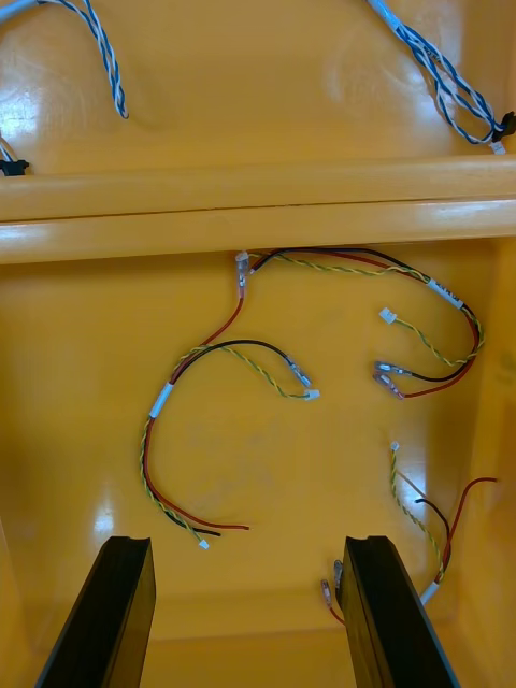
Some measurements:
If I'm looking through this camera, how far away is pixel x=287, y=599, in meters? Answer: Pixel x=287, y=599 sits about 0.290 meters away.
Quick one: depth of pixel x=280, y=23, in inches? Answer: Close to 7.7 inches.
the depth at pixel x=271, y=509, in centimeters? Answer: Roughly 26.9 centimeters from the viewpoint.
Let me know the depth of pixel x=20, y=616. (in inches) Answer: 11.2 inches from the camera.
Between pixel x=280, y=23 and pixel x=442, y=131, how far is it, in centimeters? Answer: The distance is about 9.5 centimeters.
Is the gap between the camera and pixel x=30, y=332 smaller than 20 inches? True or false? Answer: True
